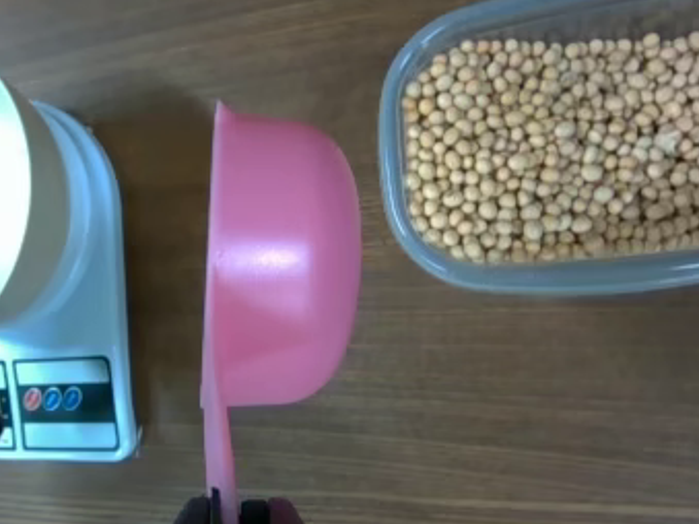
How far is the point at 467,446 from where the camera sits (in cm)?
34.3

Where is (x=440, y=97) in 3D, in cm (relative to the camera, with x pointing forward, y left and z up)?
(29.3, -3.6, 6.9)

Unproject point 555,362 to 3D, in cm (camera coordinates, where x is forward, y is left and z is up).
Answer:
(33.9, -9.7, -4.9)

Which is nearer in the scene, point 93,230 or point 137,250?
point 93,230

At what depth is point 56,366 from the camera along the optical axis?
0.37 meters

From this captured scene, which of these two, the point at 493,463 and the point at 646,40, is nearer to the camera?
the point at 646,40

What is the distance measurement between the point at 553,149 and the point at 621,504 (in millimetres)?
168

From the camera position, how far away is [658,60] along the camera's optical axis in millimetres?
308

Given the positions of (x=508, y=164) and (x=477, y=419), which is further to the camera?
(x=477, y=419)

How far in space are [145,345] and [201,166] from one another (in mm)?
111

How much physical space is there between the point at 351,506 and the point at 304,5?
275 millimetres

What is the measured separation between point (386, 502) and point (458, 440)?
0.05 metres

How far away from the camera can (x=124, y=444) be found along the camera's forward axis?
0.36 metres

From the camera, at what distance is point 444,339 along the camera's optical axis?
35.0cm

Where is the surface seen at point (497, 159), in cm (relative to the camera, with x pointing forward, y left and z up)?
(29.0, -5.9, 4.2)

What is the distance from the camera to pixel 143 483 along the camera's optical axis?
14.75 inches

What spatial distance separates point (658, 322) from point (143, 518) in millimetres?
291

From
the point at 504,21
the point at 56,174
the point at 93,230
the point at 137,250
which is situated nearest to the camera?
the point at 504,21

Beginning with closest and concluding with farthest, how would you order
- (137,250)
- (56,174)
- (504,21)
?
(504,21) → (56,174) → (137,250)

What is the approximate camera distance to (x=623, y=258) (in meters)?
0.27

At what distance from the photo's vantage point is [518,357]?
34.2 cm

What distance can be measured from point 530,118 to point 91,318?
0.25 meters

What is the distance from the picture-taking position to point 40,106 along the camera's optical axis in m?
0.38
